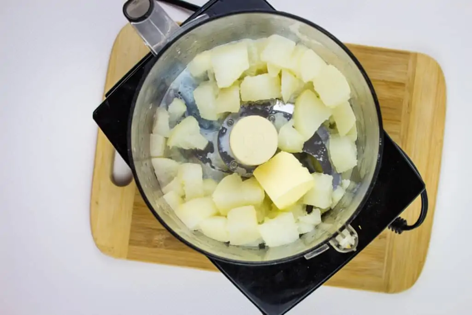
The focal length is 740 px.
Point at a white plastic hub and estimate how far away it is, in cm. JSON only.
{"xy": [253, 140], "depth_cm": 61.5}
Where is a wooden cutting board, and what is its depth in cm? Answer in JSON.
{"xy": [401, 121], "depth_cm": 71.2}
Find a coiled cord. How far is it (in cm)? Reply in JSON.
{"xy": [401, 222], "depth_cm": 68.3}
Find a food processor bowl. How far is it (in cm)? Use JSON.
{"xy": [184, 84], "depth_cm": 64.1}
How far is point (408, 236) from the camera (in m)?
0.724
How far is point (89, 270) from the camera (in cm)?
76.3
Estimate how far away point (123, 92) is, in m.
0.634
